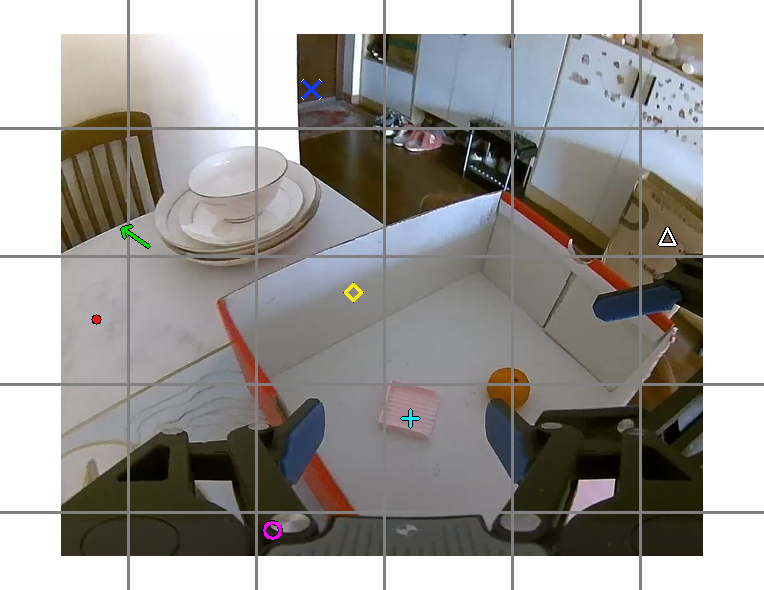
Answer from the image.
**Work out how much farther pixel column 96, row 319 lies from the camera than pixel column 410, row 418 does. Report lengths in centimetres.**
approx. 5.5 cm

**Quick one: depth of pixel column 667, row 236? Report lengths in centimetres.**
approx. 125.9 cm

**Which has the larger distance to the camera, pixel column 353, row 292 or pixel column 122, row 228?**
pixel column 122, row 228

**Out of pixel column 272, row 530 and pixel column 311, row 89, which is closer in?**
pixel column 272, row 530

